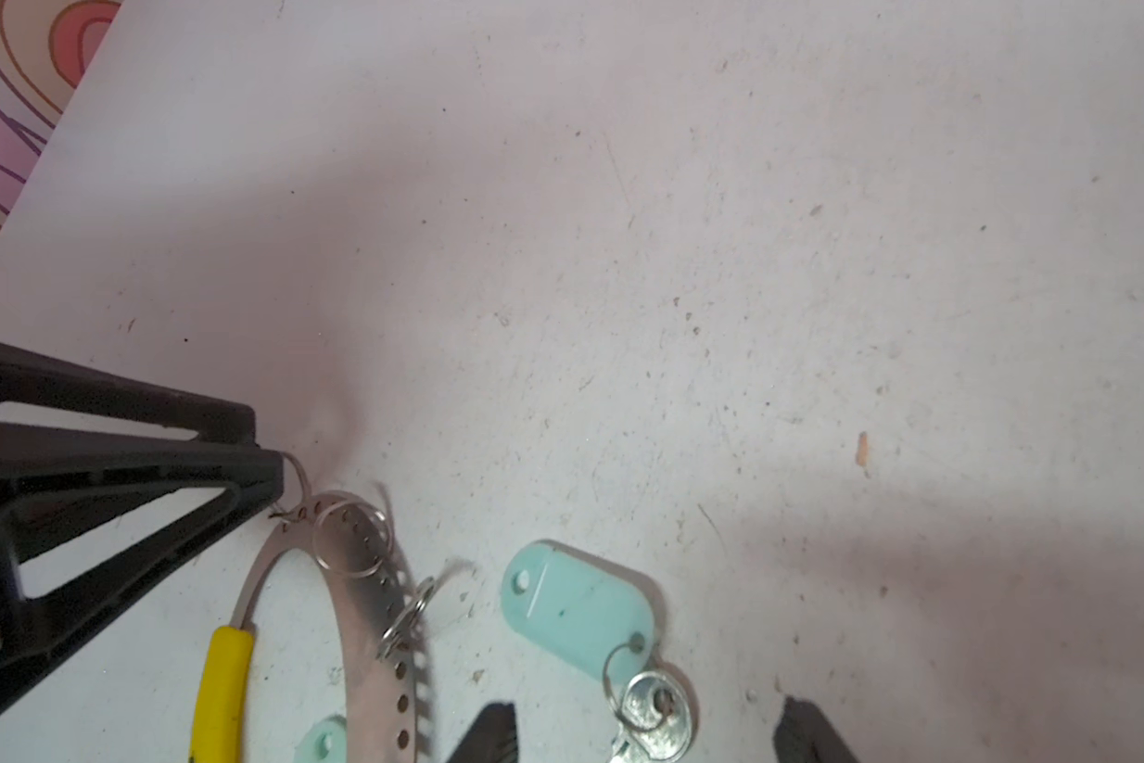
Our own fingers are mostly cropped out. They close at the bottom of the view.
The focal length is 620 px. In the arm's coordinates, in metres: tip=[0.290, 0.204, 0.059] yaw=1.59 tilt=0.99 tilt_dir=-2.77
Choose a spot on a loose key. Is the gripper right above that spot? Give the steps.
Loose key: pixel (656, 729)
Spot straight below the gripper: (734, 720)
Error right in the picture ≈ -0.018 m
Error up in the picture ≈ -0.002 m
Picture right, in the arm's axes = (cos(yaw), sin(yaw)) = (cos(1.59), sin(1.59)) = (-0.019, 1.000)
Picture up, in the arm's axes = (-sin(yaw), cos(yaw)) = (-1.000, -0.019)
Move = error right × picture right + error up × picture up = -0.018 × (-0.019, 1.000) + (-0.002) × (-1.000, -0.019) = (0.002, -0.018) m
New position = tip + move = (0.290, 0.204) + (0.002, -0.018) = (0.292, 0.186) m
Length of the move = √(0.002² + (-0.018)²) = 0.018 m
Lined up (within 0.02 m)? 0.018 < 0.02, so yes
